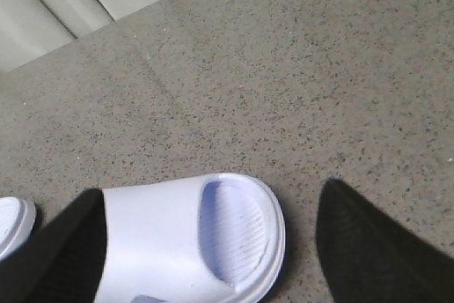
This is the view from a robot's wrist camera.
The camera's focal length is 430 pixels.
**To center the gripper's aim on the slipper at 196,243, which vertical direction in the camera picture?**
Down.

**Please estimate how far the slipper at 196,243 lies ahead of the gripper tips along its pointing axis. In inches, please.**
About 4.4 in.

